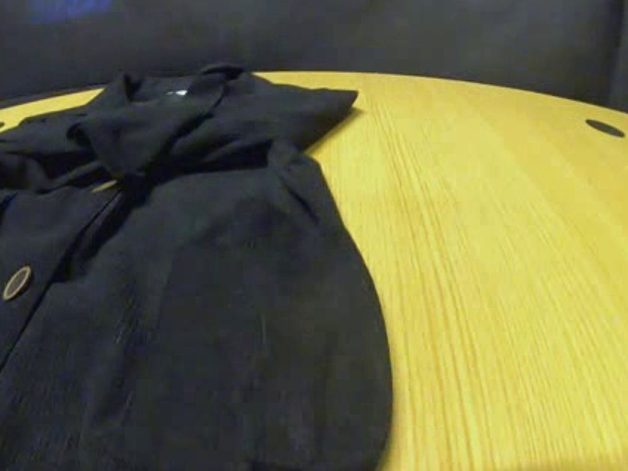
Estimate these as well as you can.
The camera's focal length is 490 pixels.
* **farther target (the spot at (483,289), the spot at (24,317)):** spot at (483,289)
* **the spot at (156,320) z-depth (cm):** 21.7
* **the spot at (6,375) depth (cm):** 18.1
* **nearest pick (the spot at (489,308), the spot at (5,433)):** spot at (5,433)
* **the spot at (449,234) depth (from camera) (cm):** 31.2
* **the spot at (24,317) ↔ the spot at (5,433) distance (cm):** 7.8
